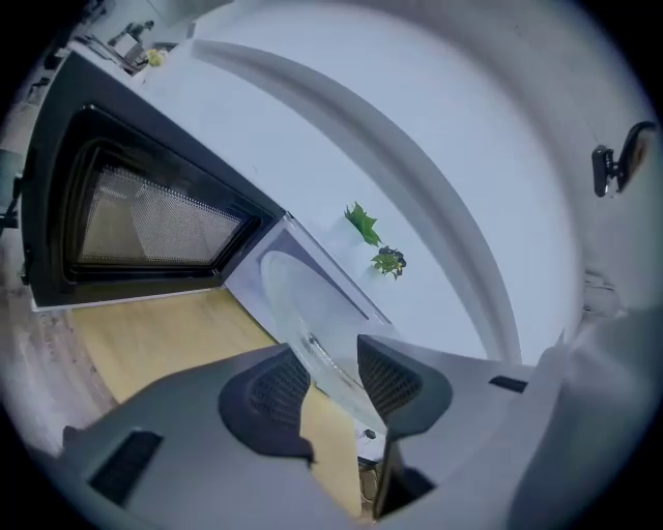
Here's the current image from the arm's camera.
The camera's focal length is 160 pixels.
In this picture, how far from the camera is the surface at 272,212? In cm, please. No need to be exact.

About 27 centimeters from the camera.

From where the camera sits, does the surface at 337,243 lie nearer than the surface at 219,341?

No.

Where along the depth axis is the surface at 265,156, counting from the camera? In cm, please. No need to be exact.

It's roughly 60 centimeters from the lens.

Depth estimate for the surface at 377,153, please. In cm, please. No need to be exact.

I'd estimate 59 centimeters.

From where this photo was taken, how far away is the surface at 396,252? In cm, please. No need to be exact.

The depth is 45 centimeters.

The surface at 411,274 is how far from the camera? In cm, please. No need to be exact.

The camera is 65 centimeters from the surface at 411,274.

